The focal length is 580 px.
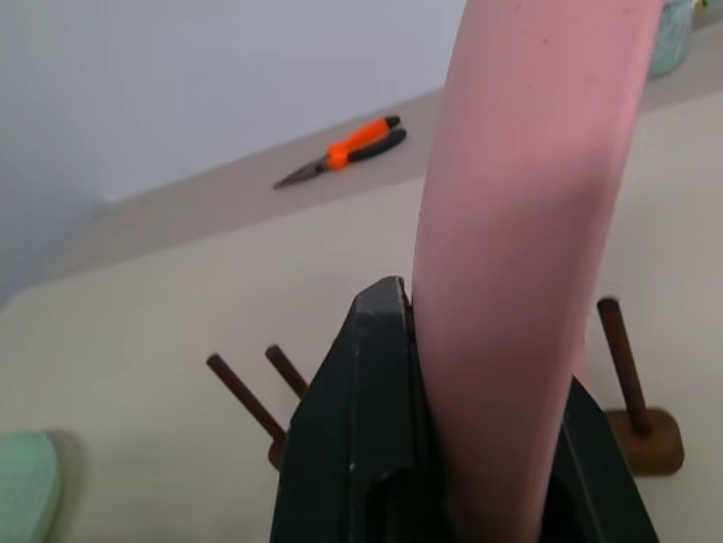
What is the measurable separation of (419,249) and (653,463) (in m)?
0.205

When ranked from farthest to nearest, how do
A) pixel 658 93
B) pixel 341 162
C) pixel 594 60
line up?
pixel 341 162 → pixel 658 93 → pixel 594 60

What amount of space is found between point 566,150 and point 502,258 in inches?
0.47

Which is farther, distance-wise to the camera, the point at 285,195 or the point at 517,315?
the point at 285,195

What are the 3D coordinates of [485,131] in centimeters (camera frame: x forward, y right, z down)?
(6.0, 1.3, -1.5)

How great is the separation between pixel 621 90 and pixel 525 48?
11 mm

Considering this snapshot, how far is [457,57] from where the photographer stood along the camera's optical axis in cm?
6.8

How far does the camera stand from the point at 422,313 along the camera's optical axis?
0.067 m

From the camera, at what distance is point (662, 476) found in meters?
0.225

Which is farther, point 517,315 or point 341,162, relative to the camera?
point 341,162

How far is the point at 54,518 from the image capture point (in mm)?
381

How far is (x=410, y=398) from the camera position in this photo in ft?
0.211

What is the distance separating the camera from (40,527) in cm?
36.8

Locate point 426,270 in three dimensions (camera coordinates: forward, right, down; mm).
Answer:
(66, 7, 0)

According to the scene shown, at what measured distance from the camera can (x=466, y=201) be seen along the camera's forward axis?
6.1cm

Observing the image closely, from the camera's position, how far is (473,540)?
64 mm

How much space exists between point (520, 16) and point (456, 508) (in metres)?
0.054

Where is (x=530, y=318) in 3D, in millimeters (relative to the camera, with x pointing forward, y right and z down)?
(56, 16, 5)

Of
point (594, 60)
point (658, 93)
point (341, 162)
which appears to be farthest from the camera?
point (341, 162)

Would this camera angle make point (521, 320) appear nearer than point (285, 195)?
Yes

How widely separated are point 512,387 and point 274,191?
1.913 ft

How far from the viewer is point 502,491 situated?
0.061 meters
